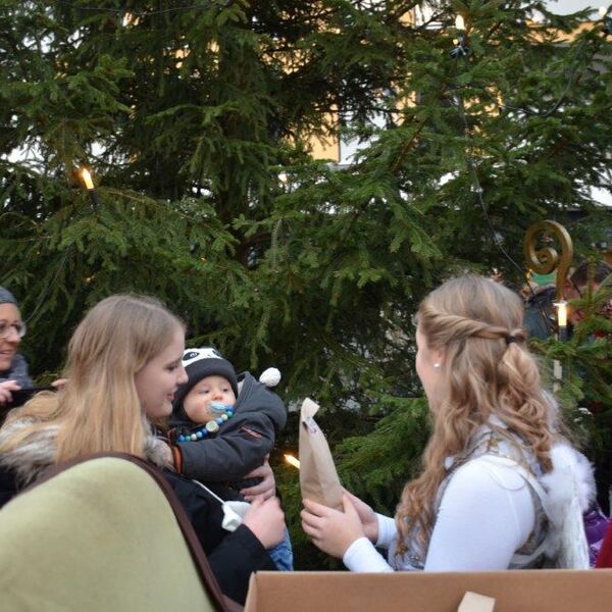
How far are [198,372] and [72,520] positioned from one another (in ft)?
5.87

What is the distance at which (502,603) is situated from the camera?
4.17ft

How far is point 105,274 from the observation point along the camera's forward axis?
167 inches

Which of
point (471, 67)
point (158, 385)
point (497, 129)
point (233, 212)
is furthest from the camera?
point (233, 212)

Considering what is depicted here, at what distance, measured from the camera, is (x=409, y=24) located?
17.2ft

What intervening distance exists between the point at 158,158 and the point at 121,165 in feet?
0.77

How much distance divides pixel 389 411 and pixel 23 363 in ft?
5.48

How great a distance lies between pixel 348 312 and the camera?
14.0ft

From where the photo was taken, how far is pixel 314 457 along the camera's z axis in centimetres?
207

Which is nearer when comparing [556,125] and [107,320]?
[107,320]

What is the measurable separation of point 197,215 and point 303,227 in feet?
2.48

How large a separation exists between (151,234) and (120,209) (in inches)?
10.8

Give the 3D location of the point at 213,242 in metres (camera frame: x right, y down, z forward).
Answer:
(-0.46, -0.32, 4.29)

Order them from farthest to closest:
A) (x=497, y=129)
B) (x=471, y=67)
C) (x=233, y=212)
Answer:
(x=233, y=212), (x=497, y=129), (x=471, y=67)

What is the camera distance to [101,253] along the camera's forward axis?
3965 mm

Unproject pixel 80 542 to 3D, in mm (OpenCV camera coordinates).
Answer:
(-280, 292, 1059)

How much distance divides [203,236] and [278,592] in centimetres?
315

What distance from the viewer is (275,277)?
3959mm

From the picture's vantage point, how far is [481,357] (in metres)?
1.91

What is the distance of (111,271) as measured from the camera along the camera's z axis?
4242 millimetres

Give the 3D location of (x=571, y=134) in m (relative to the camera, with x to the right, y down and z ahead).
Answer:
(1.22, -0.79, 3.94)

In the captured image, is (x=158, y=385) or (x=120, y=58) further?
(x=120, y=58)

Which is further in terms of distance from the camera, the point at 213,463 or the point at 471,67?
the point at 471,67
